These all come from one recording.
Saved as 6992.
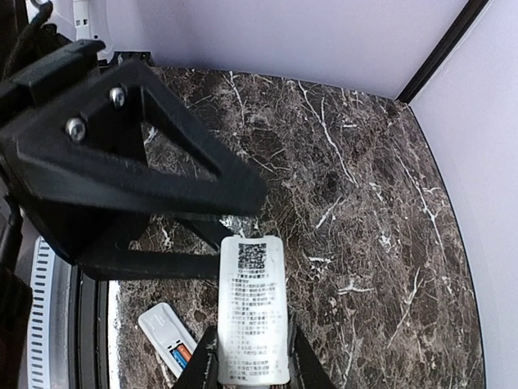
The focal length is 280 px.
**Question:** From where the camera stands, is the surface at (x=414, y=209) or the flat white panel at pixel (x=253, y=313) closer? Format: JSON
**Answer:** {"estimate": "flat white panel at pixel (x=253, y=313)"}

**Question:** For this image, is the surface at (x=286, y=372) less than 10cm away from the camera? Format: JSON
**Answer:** {"estimate": true}

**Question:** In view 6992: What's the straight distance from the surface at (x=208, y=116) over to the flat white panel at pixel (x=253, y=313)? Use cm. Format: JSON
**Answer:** {"estimate_cm": 46.9}

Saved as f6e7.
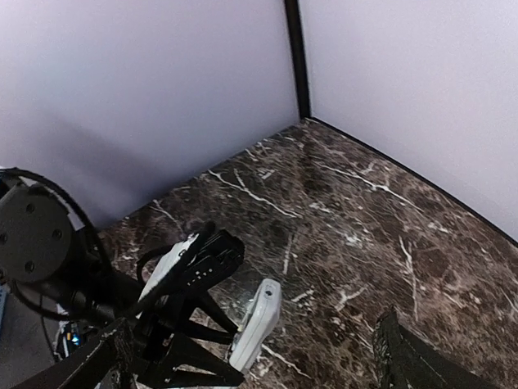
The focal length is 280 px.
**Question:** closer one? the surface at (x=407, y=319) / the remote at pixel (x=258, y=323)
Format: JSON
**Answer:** {"estimate": "remote at pixel (x=258, y=323)"}

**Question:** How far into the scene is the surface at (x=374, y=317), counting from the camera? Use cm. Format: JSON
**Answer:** {"estimate_cm": 38.7}

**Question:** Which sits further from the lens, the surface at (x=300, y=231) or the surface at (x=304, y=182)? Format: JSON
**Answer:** {"estimate": "surface at (x=304, y=182)"}

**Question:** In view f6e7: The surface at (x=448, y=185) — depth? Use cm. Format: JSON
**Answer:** {"estimate_cm": 54.3}

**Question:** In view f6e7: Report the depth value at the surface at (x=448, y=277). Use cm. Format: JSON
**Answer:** {"estimate_cm": 40.1}

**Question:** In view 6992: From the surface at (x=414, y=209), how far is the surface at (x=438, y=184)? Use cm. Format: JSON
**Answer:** {"estimate_cm": 13.8}

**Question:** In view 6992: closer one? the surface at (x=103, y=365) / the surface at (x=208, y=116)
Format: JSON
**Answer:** {"estimate": "surface at (x=103, y=365)"}

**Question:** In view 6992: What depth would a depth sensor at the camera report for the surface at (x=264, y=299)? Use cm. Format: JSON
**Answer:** {"estimate_cm": 9.3}

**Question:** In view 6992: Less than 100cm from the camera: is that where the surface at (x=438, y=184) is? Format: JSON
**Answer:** {"estimate": true}

